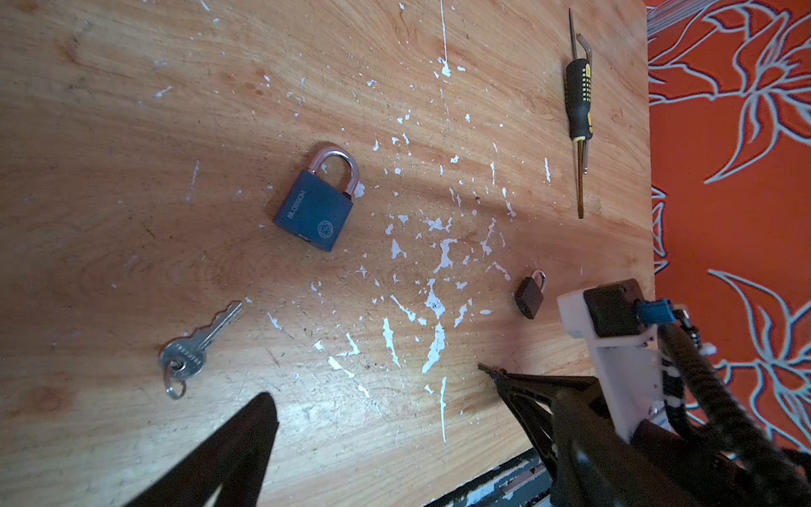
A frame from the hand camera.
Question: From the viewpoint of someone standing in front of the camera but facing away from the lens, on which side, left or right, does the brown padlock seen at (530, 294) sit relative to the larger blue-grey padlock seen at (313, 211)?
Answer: right

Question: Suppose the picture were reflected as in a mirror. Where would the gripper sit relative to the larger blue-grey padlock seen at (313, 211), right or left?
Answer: left

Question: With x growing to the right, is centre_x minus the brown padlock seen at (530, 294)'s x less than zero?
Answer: yes

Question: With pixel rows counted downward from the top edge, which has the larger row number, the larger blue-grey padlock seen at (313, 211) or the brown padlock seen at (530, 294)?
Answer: the brown padlock

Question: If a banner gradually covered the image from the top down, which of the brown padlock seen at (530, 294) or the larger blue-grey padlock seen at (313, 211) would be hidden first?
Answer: the larger blue-grey padlock

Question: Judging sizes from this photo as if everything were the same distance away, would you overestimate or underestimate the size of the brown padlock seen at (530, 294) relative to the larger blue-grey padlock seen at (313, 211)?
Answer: underestimate

